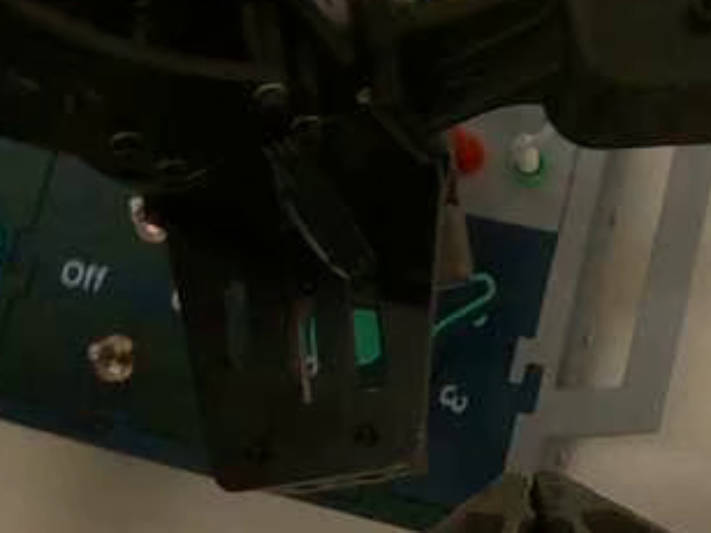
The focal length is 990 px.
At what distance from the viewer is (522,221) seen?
333 mm

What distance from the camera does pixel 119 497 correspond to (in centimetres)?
45.3

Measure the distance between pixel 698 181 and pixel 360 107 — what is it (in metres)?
0.167

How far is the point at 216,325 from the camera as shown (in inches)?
9.00

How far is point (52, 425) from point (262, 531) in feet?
0.343

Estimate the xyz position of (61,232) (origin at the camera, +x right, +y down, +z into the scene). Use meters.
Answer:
(-0.109, -0.012, 0.389)

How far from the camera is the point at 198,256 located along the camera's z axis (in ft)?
0.765

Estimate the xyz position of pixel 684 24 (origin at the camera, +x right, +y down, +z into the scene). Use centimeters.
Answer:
(5.6, -4.1, 16.4)

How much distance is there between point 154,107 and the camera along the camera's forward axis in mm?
164

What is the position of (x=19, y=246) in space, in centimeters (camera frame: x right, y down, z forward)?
(-12.5, -0.7, 39.3)

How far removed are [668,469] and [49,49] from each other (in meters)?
0.307

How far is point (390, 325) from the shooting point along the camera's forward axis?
21.7 cm

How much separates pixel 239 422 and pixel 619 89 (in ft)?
0.367

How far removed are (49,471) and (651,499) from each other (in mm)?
272

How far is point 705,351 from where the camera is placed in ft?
1.256

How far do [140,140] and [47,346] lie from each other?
22.6 cm

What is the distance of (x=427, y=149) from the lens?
21.3 centimetres

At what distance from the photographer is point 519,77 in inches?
7.41
